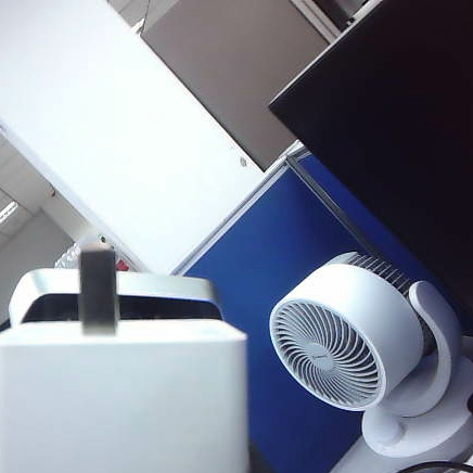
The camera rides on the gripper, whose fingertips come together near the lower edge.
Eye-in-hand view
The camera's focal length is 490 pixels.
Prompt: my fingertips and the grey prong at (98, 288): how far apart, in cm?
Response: 3.3cm.

